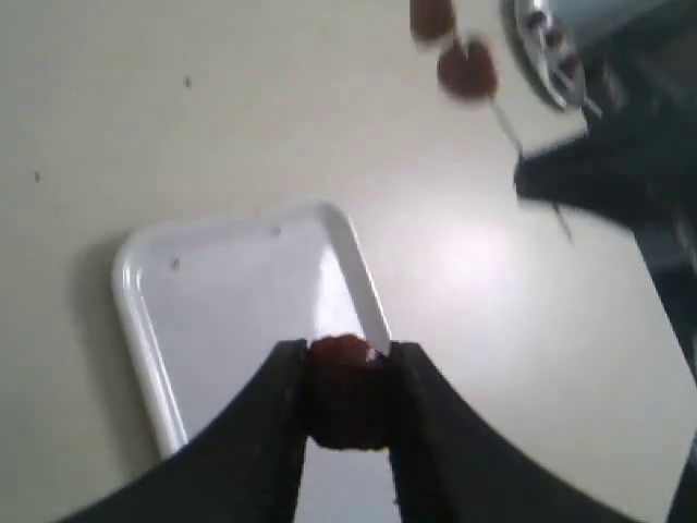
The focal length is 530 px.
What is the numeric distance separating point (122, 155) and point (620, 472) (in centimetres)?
61.7

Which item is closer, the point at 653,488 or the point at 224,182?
the point at 224,182

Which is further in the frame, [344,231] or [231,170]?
[344,231]

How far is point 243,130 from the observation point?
0.398m

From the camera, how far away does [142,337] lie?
297 millimetres

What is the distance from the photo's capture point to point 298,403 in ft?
0.343

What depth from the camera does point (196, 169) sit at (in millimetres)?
361

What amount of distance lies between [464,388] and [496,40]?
49.0 cm

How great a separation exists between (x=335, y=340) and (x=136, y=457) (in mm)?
225

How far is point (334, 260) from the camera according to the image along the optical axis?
0.417 m

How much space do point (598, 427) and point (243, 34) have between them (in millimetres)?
557

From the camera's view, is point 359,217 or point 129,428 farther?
point 359,217

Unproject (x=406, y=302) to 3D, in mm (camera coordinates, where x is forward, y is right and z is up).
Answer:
(463, 52, -56)

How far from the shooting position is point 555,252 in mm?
679

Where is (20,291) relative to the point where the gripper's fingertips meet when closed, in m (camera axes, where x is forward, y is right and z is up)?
(0.152, -0.165, 0.005)

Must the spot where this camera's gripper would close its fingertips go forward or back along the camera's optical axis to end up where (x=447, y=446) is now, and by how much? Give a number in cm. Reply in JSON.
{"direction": "back", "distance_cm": 4.3}

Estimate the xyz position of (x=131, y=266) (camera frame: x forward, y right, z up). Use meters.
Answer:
(0.305, -0.122, -0.016)

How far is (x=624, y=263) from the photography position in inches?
32.14

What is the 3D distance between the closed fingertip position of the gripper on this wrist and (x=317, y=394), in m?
0.015

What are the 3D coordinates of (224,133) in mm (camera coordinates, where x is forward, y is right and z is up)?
(386, -88, 75)

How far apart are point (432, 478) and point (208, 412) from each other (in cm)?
26.5

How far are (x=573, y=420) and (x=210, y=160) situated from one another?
18.53 inches

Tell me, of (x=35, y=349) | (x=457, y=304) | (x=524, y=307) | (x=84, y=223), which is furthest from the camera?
(x=524, y=307)

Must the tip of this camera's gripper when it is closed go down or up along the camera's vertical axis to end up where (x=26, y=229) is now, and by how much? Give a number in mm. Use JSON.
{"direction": "up", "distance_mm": 36}

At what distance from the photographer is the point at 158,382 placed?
29.6cm

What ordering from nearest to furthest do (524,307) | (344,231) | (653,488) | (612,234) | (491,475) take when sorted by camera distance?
(491,475), (344,231), (524,307), (653,488), (612,234)

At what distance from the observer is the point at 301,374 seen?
0.106 metres
